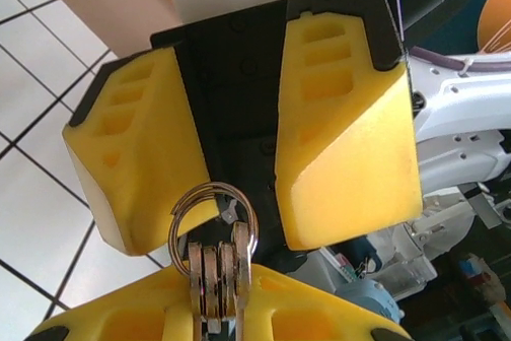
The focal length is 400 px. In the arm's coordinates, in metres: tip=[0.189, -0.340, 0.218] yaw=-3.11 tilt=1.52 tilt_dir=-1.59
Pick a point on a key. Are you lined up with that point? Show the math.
Key: pixel (216, 271)
Spot straight below the gripper: (217, 285)
Error right in the picture ~ -0.017 m
Error up in the picture ~ -0.015 m (measured parallel to the ground, though from here the point appears above the landing spot)
Picture right, in the arm's axes = (cos(yaw), sin(yaw)) = (cos(-3.11), sin(-3.11)) = (-1.000, -0.032)
Picture up, in the arm's axes = (-sin(yaw), cos(yaw)) = (0.032, -1.000)
Move = error right * picture right + error up * picture up = -0.017 * (-1.000, -0.032) + (-0.015) * (0.032, -1.000) = (0.017, 0.016) m
Goal = tip + move = (0.189, -0.340) + (0.017, 0.016) = (0.206, -0.324) m
Distance to move = sqrt(0.017**2 + 0.016**2) = 0.023 m
Lined up (within 0.02 m)? 0.023 >= 0.02, so no
